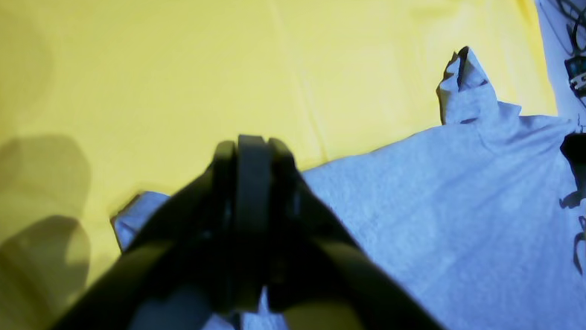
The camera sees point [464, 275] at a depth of 0.406 metres.
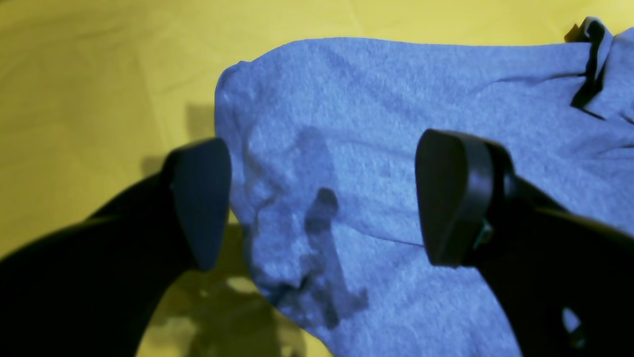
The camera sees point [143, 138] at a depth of 0.296 metres.
